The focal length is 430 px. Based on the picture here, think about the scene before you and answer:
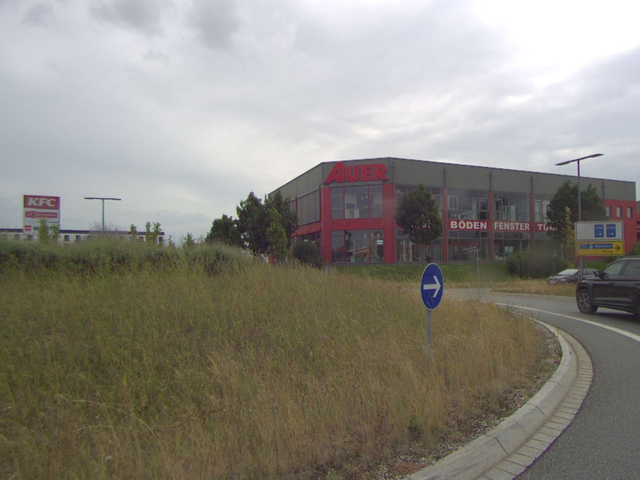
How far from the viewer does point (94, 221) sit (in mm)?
12178

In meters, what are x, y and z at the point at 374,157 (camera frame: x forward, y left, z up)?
(44.84, -5.75, 8.35)

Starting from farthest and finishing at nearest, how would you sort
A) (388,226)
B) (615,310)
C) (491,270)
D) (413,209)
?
(388,226), (491,270), (413,209), (615,310)

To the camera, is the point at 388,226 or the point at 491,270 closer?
the point at 491,270

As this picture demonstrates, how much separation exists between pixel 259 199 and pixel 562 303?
3824 centimetres

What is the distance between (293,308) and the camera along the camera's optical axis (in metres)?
6.76

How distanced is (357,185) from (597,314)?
4169 cm

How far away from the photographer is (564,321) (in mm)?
9728

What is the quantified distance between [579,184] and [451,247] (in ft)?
70.9

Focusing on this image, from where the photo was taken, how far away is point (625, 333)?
8.17 m

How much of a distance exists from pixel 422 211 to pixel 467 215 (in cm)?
1365

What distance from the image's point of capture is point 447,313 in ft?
30.1

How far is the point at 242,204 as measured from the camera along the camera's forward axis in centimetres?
5007

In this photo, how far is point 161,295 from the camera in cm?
623

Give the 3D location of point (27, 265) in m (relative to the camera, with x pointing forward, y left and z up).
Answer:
(8.14, 5.39, -0.45)

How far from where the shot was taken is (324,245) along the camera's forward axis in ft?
151

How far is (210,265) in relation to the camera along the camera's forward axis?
10.9 m

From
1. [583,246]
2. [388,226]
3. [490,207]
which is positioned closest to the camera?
[583,246]

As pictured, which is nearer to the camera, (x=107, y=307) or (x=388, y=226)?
(x=107, y=307)

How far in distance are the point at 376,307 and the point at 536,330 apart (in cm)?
311

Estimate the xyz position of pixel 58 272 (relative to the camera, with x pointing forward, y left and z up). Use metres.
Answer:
(8.13, 4.84, -0.58)

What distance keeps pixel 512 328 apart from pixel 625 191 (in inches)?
2599

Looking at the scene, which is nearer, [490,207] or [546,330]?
[546,330]
